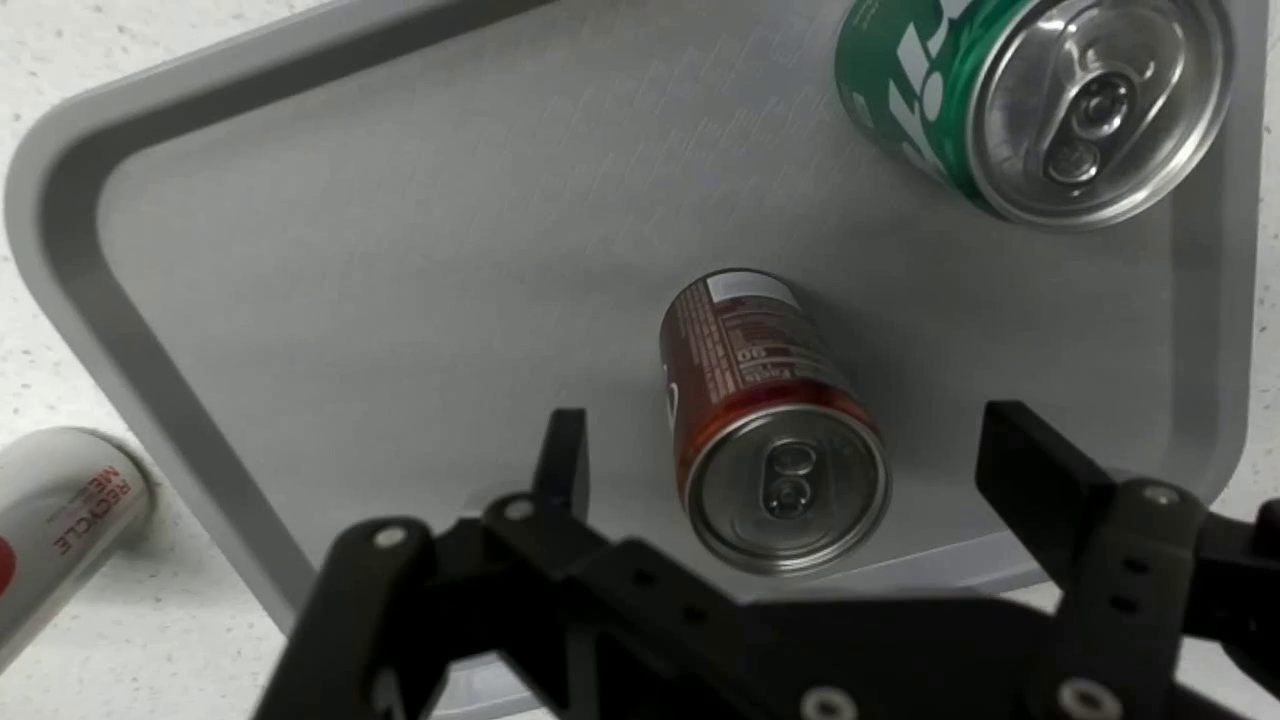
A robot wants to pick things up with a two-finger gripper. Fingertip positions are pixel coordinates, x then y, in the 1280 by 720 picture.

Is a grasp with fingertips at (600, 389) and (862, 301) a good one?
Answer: No

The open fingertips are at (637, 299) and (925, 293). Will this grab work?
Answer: No

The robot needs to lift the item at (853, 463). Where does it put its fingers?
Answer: [[645, 468], [894, 393]]

